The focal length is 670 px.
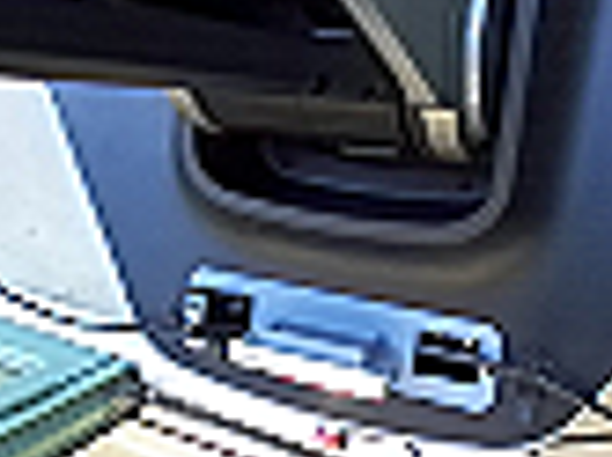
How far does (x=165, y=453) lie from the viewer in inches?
39.36

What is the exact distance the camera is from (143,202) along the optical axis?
0.514 m

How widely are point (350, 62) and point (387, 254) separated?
0.169m

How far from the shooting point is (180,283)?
50.5cm

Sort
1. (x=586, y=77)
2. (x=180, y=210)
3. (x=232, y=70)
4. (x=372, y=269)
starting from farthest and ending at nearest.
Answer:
1. (x=180, y=210)
2. (x=372, y=269)
3. (x=586, y=77)
4. (x=232, y=70)

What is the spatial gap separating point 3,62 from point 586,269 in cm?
30.0

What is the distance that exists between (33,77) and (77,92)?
39.6 centimetres

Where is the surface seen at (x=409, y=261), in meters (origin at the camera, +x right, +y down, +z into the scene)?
(0.063, 0.020, 0.404)

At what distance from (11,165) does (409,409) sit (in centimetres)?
85.5

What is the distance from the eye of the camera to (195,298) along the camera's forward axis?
1.602 feet

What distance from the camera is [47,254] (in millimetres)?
1077

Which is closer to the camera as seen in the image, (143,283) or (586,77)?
(586,77)

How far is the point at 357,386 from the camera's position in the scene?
1.314 feet

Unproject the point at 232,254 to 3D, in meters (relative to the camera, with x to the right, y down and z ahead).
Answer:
(-0.049, 0.019, 0.479)

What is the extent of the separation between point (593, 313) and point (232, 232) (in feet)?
0.814

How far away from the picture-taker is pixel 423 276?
0.400 meters

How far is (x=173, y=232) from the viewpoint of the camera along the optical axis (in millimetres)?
503

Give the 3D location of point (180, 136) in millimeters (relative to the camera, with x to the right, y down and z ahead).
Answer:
(-83, -62, 480)

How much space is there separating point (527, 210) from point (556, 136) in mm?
44

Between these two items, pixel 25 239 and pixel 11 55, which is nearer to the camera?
pixel 11 55

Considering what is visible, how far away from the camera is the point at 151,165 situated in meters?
0.506

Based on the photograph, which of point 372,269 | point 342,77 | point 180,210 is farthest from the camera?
point 180,210
